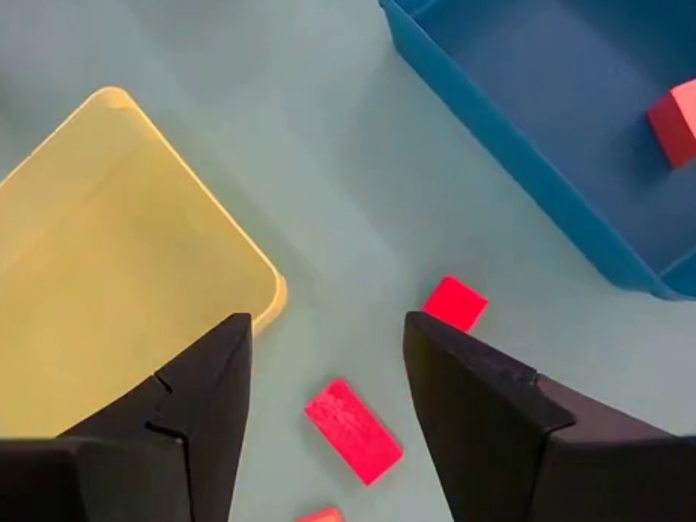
[request] How much distance separates the camera from the spot at pixel <441, 72>? Round it. Say it as you would aloud.
[reply] Thirty-one centimetres.
[request] From the camera's point of view, which is nearer: the spot at pixel <325, 424> or the spot at pixel <130, 84>?
[reply] The spot at pixel <325, 424>.
[request] Not the pixel distance, the real one: how far is the spot at pixel <441, 72> from the spot at pixel <295, 21>? Round it. Say it as you would aloud.
[reply] Thirteen centimetres.
[request] Checking: how far is the spot at pixel <131, 236> from my camera right now? Round it. Say it as you would aloud.
[reply] Thirty-six centimetres.
[request] From the camera, how far is the spot at pixel <295, 21>? Round it. Say it as you would aloud.
[reply] Thirty-seven centimetres.
